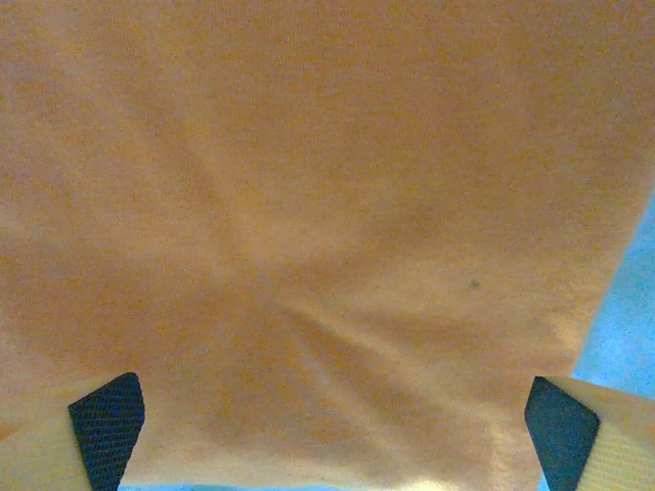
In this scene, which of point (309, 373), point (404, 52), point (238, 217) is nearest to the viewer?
point (404, 52)

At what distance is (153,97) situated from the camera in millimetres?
105

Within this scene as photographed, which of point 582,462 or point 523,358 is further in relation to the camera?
point 523,358

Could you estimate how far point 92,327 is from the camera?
13.9 cm

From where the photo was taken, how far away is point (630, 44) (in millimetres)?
92

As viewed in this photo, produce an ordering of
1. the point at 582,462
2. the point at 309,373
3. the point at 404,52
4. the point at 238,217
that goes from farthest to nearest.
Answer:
the point at 309,373
the point at 238,217
the point at 404,52
the point at 582,462

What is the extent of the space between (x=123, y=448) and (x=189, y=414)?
0.068 meters

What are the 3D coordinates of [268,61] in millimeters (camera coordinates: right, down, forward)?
(-15, -46, 100)

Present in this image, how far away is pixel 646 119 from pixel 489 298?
0.199ft

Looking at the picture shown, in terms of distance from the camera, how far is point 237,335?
0.135 metres

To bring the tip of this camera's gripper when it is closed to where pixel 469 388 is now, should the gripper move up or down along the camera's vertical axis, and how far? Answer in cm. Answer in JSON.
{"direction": "down", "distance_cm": 1.9}

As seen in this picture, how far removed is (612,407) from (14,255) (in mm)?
165

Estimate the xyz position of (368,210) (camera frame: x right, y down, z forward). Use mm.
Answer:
(12, -10, 114)

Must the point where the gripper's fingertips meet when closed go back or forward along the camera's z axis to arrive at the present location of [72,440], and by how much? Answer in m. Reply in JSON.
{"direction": "back", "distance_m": 0.024}

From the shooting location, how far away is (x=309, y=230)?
11.8 cm

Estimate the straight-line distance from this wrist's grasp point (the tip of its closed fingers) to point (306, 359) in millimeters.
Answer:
44

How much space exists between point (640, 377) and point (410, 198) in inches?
3.92

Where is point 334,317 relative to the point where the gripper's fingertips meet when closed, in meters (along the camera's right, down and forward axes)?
(0.001, -0.006, 0.035)

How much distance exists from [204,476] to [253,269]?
0.341 ft

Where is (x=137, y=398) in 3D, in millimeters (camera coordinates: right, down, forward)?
(-43, 35, 91)

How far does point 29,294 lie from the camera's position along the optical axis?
5.30 inches

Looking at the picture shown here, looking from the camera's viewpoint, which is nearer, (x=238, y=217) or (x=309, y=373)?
(x=238, y=217)

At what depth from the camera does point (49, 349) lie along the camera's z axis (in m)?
0.145

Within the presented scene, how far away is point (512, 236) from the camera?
114 millimetres

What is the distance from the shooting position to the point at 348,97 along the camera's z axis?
10.2 centimetres

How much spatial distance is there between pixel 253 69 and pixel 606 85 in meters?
0.086

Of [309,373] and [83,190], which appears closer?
[83,190]
